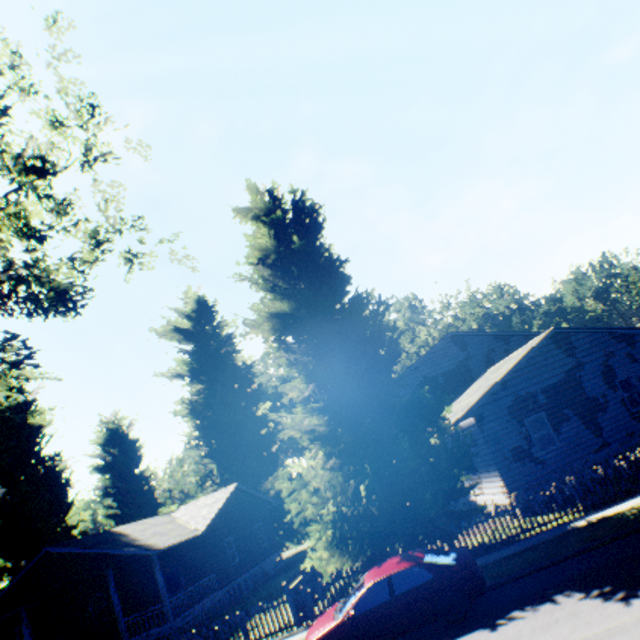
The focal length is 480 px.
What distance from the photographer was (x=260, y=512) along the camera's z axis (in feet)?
123

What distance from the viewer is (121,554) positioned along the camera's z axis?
2499 centimetres

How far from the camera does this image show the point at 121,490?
4331cm

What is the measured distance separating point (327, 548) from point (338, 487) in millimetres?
2106

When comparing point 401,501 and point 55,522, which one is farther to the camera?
point 55,522

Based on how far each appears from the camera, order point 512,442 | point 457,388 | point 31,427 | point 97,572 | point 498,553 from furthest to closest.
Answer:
point 31,427 → point 457,388 → point 97,572 → point 512,442 → point 498,553

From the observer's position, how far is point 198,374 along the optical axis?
147 ft

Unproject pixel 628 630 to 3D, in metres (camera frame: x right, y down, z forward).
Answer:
(5.23, 5.28, 7.42)

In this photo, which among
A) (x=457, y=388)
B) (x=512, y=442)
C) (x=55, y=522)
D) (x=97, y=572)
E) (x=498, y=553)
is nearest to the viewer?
(x=498, y=553)

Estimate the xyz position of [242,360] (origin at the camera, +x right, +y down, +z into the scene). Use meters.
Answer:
(-6.59, 3.89, 44.10)

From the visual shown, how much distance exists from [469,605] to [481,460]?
29.1 ft

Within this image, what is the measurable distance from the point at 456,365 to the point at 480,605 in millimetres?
20453

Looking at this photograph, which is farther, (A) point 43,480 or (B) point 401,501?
(A) point 43,480

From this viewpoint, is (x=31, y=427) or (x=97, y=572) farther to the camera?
(x=31, y=427)

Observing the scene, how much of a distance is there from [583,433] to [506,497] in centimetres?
456

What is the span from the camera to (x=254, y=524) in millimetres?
35576

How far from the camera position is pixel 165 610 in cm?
2374

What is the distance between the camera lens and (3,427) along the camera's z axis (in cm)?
3405

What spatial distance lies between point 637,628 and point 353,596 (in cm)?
670

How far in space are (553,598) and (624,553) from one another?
230 centimetres

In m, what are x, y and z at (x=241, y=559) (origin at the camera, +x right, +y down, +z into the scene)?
(-4.94, 15.74, 31.71)

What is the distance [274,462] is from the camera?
136 ft

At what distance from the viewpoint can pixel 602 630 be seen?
7.79 m
